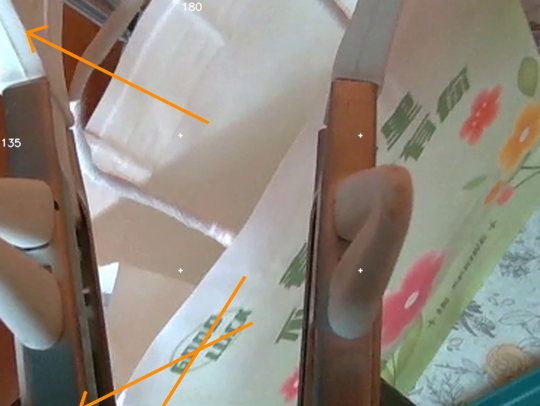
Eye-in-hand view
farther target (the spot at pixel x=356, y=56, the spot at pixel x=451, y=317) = the spot at pixel x=451, y=317
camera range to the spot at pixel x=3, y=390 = 26 in
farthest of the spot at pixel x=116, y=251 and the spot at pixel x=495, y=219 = the spot at pixel x=495, y=219
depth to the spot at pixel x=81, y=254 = 3 in
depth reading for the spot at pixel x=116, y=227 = 10 in
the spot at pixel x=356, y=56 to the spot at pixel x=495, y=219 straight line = 11 in
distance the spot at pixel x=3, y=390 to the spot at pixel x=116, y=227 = 20 in
